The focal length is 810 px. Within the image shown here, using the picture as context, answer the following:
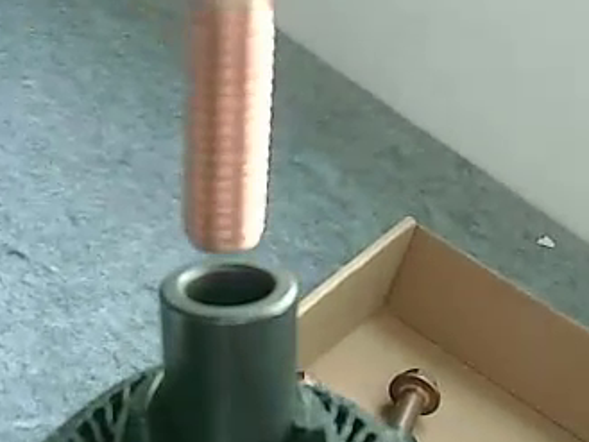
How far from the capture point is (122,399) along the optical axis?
11.2 centimetres

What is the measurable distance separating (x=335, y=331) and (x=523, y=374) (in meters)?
0.09

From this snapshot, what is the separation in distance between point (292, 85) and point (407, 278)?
0.22 metres

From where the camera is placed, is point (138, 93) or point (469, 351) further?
point (138, 93)

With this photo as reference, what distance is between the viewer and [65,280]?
1.096 feet

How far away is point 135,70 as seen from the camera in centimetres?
49.4

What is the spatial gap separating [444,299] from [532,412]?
0.200ft

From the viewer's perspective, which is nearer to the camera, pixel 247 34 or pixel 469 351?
pixel 247 34

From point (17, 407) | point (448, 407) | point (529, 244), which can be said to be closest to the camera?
point (17, 407)

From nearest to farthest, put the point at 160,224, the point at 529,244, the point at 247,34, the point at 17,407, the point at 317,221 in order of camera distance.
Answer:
the point at 247,34 → the point at 17,407 → the point at 160,224 → the point at 317,221 → the point at 529,244

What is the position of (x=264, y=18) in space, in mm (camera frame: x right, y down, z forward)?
(-4, -26, 105)

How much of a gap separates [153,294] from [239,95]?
0.25 metres

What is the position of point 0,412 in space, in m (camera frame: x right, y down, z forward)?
(-0.101, 0.066, 0.275)

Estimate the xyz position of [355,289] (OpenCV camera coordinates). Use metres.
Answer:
(0.024, 0.027, 0.324)

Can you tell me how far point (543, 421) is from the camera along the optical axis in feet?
1.14

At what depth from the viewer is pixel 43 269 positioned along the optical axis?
33.6cm

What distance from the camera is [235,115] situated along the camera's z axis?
10.9 centimetres

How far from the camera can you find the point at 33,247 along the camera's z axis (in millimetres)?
344

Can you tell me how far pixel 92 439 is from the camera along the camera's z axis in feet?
0.34

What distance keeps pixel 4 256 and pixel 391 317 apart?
17.2cm

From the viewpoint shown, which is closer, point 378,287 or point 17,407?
point 17,407

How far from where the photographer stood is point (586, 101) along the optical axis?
18.16 inches

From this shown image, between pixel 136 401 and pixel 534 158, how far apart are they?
0.42m
